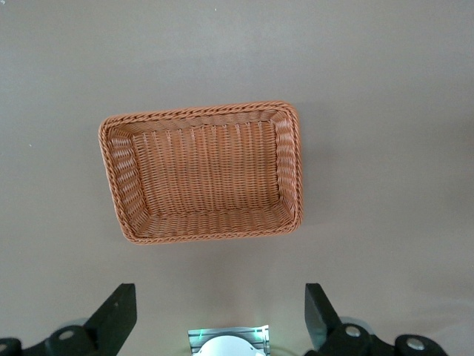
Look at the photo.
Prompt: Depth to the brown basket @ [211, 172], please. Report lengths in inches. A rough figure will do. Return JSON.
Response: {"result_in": 22}

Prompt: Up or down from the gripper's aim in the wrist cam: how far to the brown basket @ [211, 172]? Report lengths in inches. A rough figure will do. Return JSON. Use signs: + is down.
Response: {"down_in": -2}

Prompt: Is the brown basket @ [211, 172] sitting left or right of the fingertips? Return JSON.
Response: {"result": "left"}

